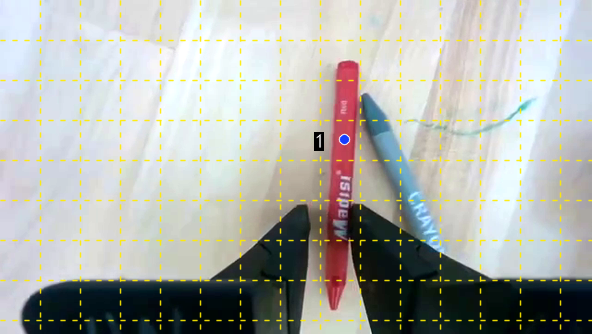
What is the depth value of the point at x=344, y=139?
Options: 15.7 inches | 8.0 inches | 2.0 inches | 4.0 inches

4.0 inches

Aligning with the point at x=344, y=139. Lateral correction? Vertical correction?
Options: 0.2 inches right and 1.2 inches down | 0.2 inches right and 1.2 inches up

0.2 inches right and 1.2 inches up

